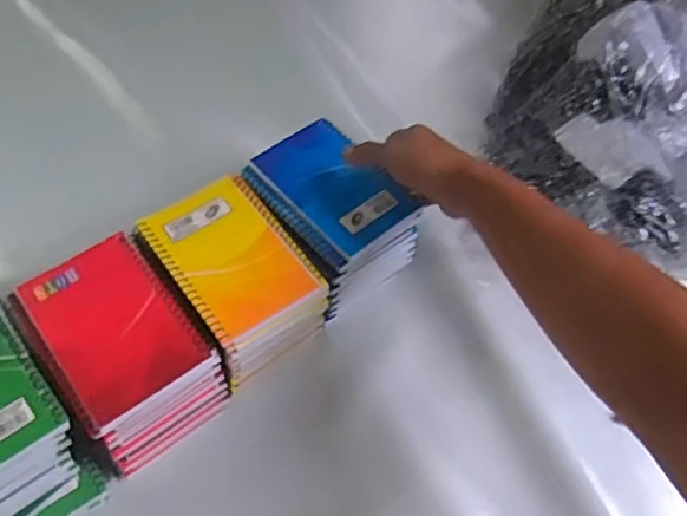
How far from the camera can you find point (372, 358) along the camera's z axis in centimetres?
53.4

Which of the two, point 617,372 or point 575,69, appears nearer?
point 617,372

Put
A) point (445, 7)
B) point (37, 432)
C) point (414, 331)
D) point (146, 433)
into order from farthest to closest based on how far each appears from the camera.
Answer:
point (445, 7), point (414, 331), point (146, 433), point (37, 432)

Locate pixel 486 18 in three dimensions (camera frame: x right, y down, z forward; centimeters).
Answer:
(17.9, -30.0, 80.9)

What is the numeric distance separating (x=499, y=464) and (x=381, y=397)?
101mm

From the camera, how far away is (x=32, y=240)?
2.212 ft

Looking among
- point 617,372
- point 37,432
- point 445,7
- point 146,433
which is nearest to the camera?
point 617,372

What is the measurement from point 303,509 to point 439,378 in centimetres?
13.9

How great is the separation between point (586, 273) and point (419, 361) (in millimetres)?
197

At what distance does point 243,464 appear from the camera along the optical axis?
1.592 feet

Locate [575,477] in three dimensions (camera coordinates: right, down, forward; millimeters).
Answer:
(166, 158, 465)

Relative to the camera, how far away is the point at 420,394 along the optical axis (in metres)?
0.51

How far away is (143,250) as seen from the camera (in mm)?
499

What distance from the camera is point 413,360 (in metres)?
0.53

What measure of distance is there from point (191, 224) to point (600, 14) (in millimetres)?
432

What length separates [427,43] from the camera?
2.747ft

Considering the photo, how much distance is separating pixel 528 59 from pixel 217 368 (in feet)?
1.40

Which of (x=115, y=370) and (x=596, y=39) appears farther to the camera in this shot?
(x=596, y=39)

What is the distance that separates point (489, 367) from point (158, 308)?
250 millimetres

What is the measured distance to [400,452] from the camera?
0.50 metres

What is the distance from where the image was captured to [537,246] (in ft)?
1.30

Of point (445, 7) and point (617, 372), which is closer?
point (617, 372)

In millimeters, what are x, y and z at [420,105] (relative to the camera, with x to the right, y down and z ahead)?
(101, -198, 849)
